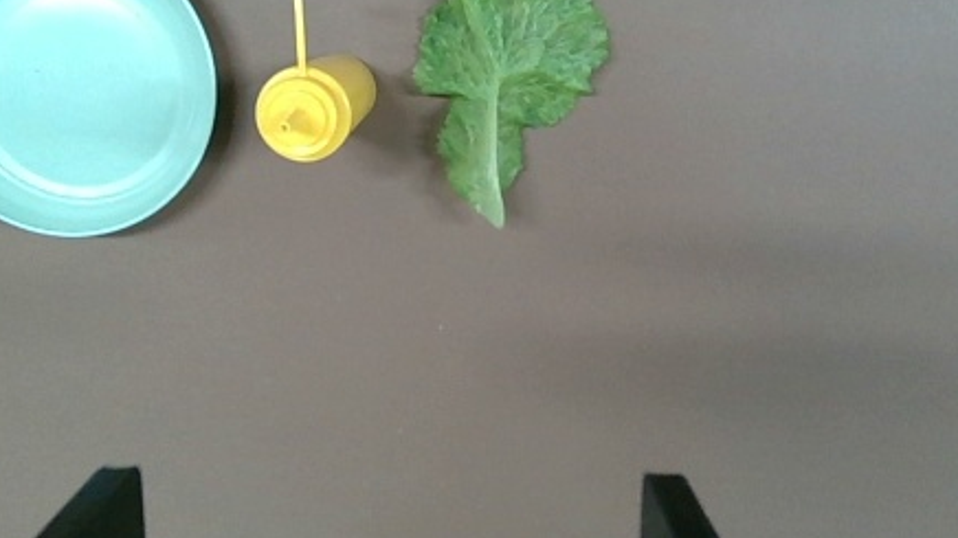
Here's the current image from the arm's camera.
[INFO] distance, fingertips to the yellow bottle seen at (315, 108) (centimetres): 27.1
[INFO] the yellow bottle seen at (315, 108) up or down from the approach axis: up
